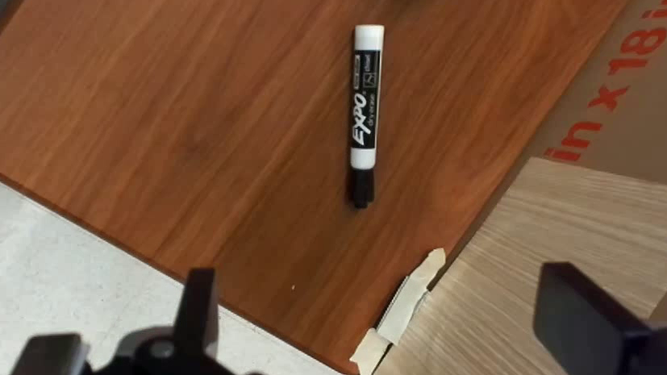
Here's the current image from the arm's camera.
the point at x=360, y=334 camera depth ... 0.438 m
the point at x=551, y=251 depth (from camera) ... 0.405 m
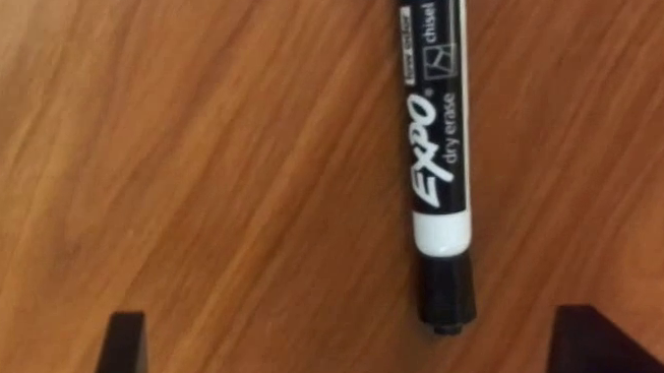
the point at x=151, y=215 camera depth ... 0.224 m
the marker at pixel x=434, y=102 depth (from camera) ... 0.224 m
